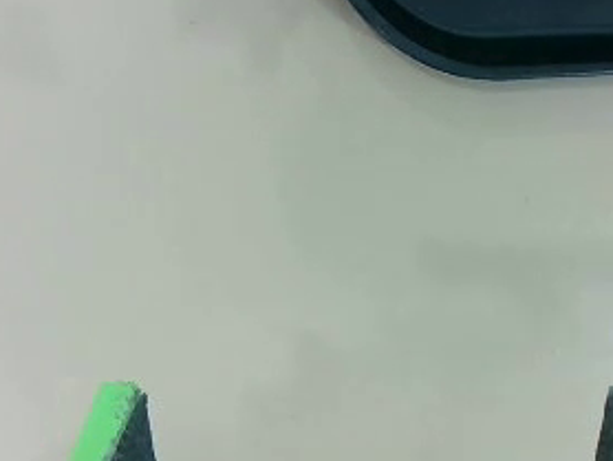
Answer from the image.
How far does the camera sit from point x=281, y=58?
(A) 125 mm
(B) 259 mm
B
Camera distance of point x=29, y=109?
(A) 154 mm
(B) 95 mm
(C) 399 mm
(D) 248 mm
D
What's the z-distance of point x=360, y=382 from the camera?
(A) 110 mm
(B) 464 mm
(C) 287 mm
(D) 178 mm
C
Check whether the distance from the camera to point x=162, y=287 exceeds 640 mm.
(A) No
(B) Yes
A
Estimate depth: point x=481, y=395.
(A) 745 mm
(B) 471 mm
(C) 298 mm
C
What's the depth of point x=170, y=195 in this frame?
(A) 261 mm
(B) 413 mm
A
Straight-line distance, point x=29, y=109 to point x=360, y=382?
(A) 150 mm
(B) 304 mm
A
